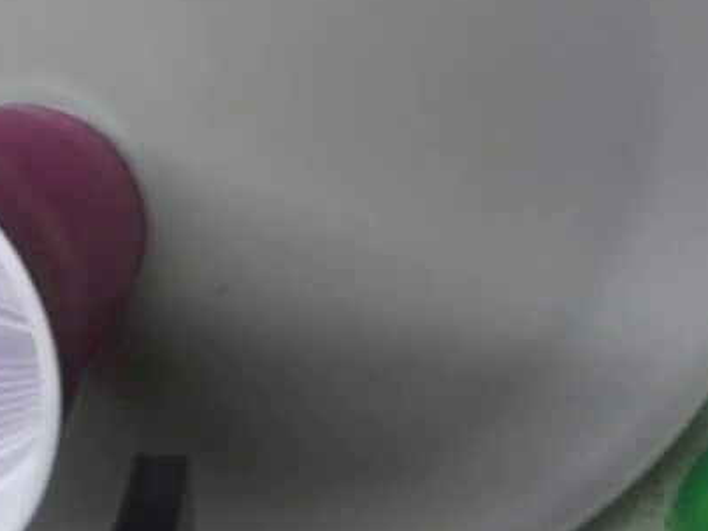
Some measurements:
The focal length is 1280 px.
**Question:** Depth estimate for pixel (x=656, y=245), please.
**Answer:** 317 mm

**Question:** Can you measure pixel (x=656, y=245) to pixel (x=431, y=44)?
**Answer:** 73 mm

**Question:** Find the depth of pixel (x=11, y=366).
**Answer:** 328 mm

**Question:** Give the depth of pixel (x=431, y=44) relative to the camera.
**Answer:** 311 mm

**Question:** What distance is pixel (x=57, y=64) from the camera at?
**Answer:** 317 mm

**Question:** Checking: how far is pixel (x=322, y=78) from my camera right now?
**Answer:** 314 mm

